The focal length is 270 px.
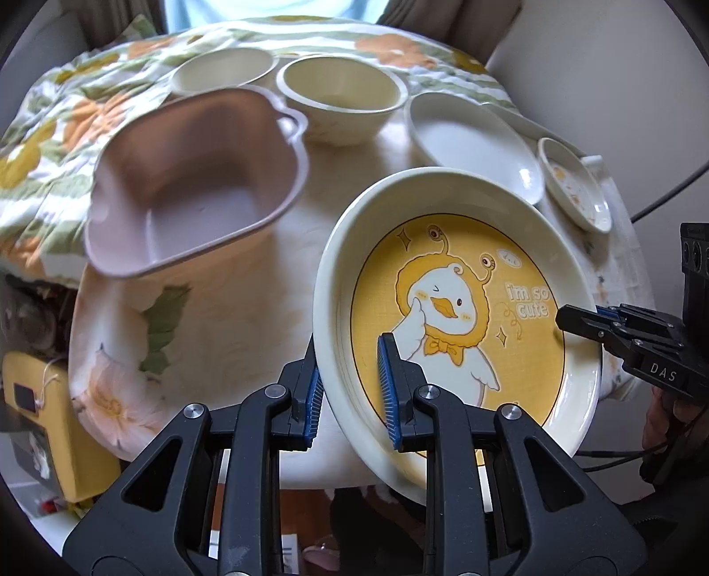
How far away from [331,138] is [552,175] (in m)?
0.284

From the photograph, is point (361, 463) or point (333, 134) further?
point (333, 134)

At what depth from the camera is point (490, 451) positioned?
0.204ft

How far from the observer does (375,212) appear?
0.139 metres

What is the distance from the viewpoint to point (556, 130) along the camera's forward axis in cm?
71.2

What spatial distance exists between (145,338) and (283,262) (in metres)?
0.116

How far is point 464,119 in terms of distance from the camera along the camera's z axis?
0.293 m

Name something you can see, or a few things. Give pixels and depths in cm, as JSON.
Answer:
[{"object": "yellow duck plate", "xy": [457, 319], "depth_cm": 14.4}]

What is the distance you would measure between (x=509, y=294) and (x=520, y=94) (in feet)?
3.974

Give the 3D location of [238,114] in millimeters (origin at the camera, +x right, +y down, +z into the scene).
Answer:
(-95, -129, 184)

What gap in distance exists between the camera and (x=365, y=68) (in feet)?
0.736

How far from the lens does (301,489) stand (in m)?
0.130

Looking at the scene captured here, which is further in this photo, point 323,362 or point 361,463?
point 361,463

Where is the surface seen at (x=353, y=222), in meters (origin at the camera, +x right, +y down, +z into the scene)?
(0.000, -0.023, 0.125)

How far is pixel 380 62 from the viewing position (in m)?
0.667

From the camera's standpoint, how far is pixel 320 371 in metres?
0.093

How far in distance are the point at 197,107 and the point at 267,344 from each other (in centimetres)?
19.4

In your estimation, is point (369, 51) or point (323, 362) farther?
point (369, 51)
